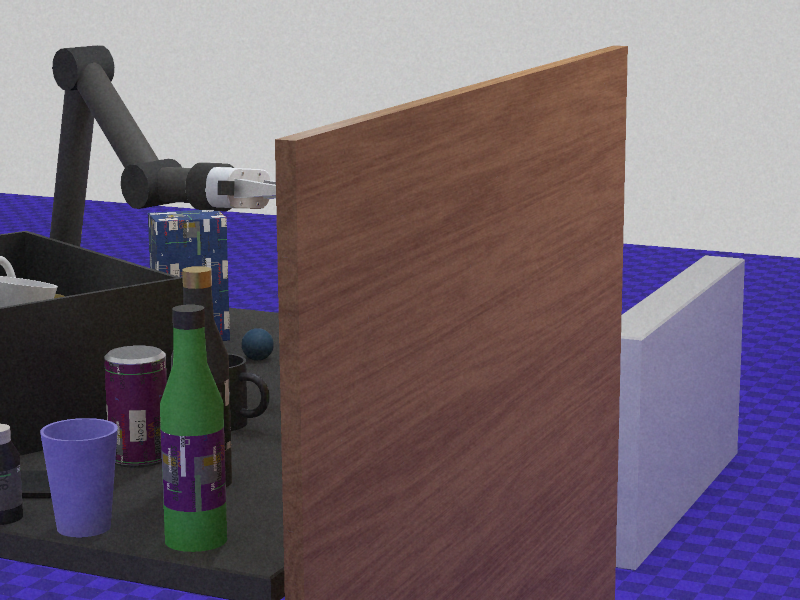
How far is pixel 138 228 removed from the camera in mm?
6880

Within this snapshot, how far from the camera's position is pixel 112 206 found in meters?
7.342

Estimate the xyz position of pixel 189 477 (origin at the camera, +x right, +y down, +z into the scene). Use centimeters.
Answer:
(-19.8, 16.7, 169.0)

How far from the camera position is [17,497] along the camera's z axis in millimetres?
1787

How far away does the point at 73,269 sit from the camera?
2.280 meters

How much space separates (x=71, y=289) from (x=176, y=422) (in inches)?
25.97

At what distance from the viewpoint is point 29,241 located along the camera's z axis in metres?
2.361

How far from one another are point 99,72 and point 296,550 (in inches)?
37.04

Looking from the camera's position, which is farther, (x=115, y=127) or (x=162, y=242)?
(x=162, y=242)

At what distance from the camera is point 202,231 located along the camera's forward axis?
2.437 m

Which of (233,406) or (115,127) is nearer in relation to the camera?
(233,406)

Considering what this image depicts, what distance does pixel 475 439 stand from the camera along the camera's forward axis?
1973mm

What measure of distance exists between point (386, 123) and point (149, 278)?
0.552 metres

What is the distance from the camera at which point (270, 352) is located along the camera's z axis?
2370 millimetres

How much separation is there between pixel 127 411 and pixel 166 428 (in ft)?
0.836

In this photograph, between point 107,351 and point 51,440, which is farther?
point 107,351

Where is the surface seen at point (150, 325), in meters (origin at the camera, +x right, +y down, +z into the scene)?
(-0.288, 0.029, 2.074)
